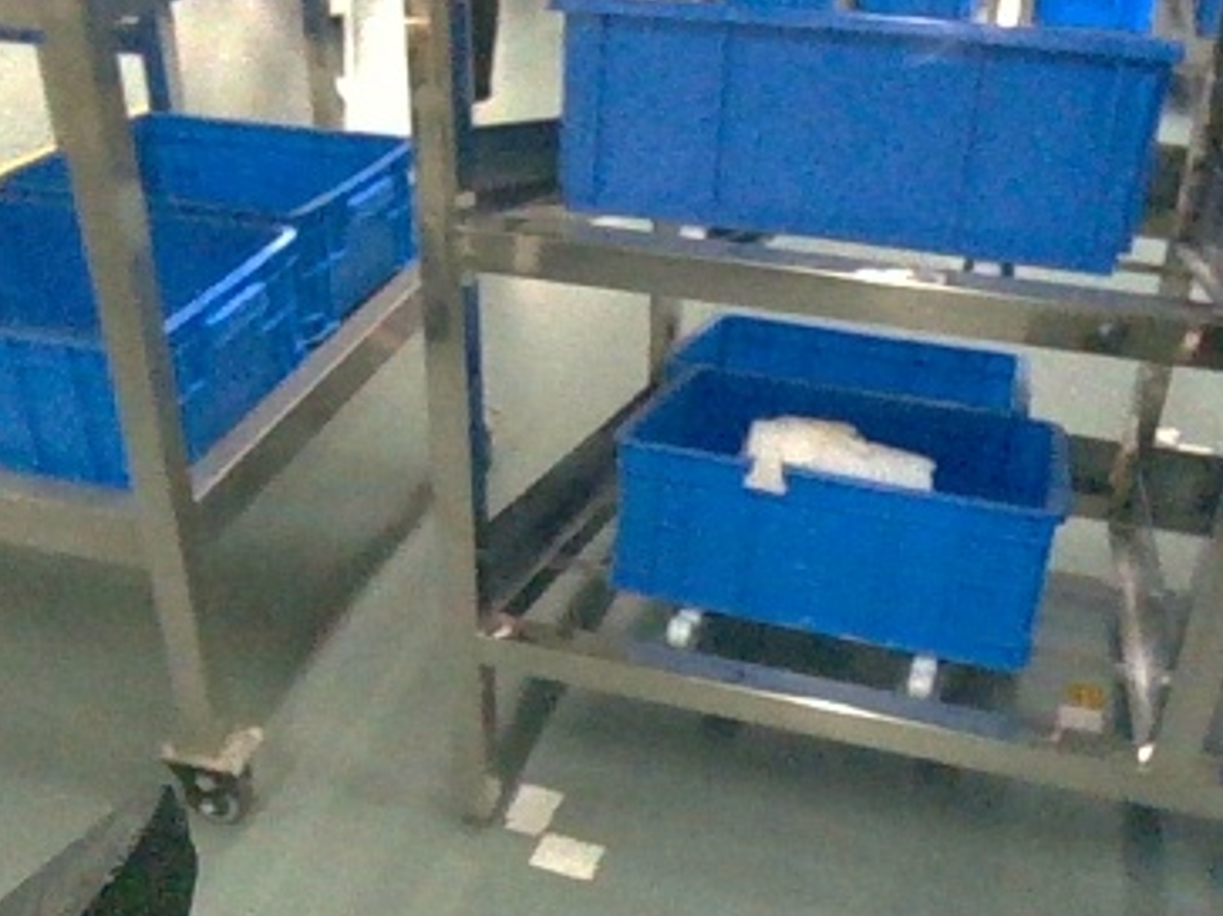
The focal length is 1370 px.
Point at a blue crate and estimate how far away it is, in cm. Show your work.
Position in the image: (874, 564)
Opposite edges: (622, 465), (1048, 551)
Size in the image = √((1048 - 622)² + (551 - 465)²) = 435 px
Physical size ≈ 40.6 cm
Distance from the camera = focal length · physical size / size in the image = 1370 · 40.6 / 435 = 127.9 cm
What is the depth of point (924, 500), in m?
1.247
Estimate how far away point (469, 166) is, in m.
1.114
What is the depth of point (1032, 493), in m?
1.452
